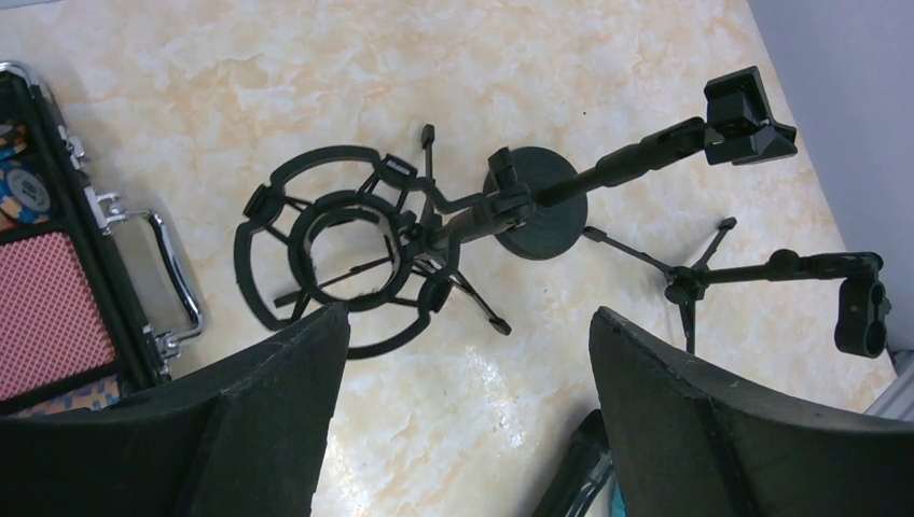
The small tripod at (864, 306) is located 0.342 m from the end effector's fingertips.
